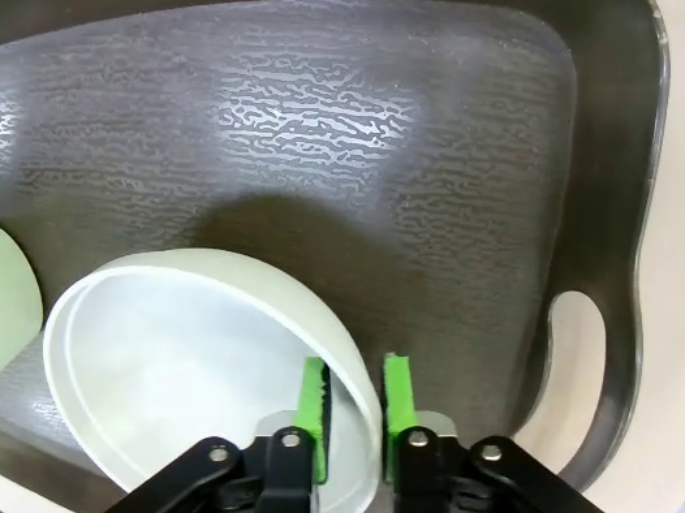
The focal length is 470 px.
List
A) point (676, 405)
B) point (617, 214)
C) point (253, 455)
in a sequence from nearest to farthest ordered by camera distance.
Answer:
1. point (253, 455)
2. point (617, 214)
3. point (676, 405)

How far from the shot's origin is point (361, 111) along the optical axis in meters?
0.14

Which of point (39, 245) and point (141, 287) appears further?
point (39, 245)

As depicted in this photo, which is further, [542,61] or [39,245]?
[39,245]

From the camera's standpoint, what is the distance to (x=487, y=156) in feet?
0.46

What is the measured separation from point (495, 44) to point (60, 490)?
1.115ft

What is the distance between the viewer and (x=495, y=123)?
135 millimetres

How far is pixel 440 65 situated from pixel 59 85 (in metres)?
0.14

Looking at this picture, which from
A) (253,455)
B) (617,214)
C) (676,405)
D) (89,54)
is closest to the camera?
(253,455)

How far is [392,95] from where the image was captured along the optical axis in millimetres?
136

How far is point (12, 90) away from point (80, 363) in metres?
0.12

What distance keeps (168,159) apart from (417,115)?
85 mm

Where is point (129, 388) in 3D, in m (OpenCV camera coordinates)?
(-0.079, 0.049, 0.158)

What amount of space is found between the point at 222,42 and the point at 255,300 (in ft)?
0.28

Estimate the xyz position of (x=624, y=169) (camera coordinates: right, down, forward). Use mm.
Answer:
(80, -25, 116)

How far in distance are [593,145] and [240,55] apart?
0.367ft

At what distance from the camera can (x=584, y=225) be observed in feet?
0.44

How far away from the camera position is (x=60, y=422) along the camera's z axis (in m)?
0.23

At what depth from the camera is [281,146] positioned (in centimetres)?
14.6

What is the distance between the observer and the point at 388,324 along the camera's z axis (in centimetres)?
16.7

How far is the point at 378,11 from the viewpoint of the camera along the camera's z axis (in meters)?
0.13

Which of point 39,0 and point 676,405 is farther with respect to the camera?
point 676,405

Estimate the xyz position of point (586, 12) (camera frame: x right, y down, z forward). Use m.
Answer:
(0.068, -0.068, 0.107)
